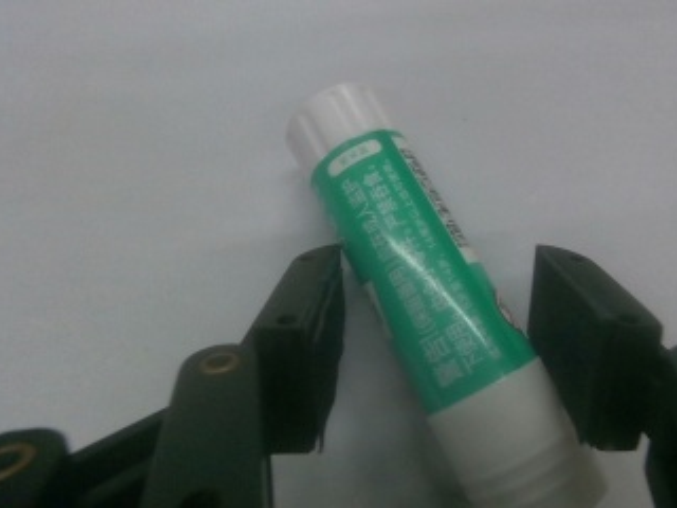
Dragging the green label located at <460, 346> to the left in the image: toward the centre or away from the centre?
toward the centre

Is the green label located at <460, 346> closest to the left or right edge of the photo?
right

